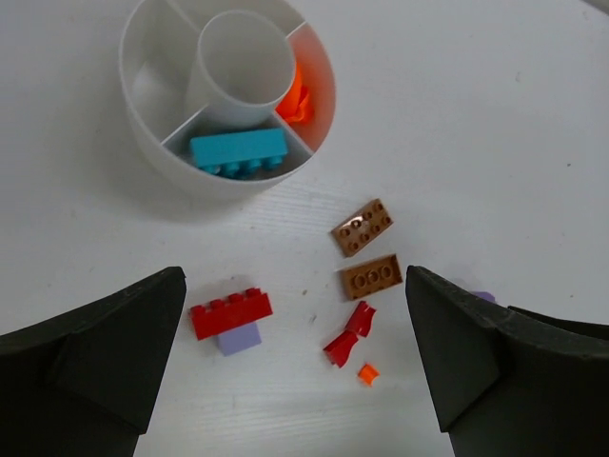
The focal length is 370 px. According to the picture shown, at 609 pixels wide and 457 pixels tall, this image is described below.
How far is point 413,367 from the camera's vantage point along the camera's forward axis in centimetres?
39.8

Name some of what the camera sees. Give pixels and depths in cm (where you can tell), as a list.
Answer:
- teal brick (239, 151): 25.0 cm
- white divided dish (134, 106)
- red brick (230, 312): 29.7 cm

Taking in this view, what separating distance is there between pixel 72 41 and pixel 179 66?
0.087 metres

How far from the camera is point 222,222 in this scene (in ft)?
1.090

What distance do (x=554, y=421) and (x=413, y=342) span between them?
1.169 feet

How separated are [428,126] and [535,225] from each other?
0.683 ft

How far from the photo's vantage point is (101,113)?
0.988 feet

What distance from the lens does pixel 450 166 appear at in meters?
0.446

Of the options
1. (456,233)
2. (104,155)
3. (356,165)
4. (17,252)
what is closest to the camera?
(17,252)

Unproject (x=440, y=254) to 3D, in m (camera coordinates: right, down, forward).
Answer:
(0.153, 0.024, 0.427)

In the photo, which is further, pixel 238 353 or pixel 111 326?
pixel 238 353

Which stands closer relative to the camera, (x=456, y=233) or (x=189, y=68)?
(x=189, y=68)

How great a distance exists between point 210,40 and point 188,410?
0.282 m

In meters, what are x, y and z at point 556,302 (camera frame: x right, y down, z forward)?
(0.337, 0.093, 0.499)

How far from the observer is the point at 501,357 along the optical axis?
0.077 metres

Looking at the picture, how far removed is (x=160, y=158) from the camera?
245 millimetres

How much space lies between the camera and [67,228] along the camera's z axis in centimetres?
28.5

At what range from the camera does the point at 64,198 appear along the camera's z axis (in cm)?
28.5
